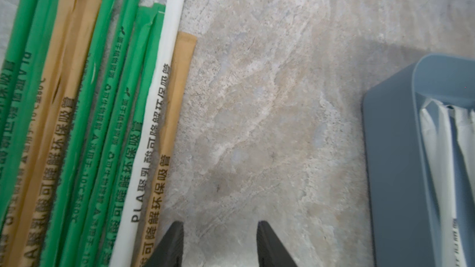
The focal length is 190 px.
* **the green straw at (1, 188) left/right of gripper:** Left
